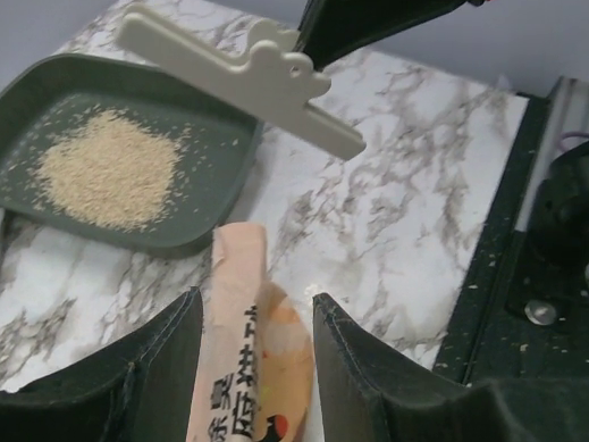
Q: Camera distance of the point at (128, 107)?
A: roughly 644 millimetres
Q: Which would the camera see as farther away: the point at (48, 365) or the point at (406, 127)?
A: the point at (406, 127)
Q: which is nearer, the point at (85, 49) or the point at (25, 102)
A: the point at (25, 102)
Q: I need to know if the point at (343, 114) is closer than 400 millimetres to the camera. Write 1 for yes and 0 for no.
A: 0
